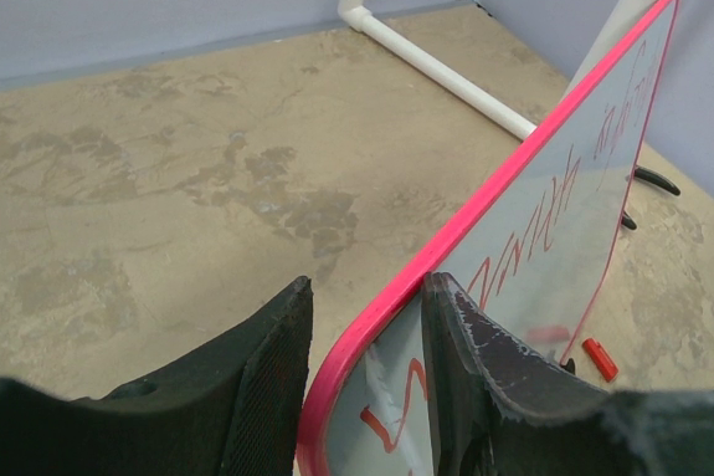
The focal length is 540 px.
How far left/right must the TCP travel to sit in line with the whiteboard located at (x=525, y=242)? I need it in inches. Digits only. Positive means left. -2.4
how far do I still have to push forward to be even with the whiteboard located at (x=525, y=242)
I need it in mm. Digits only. 58
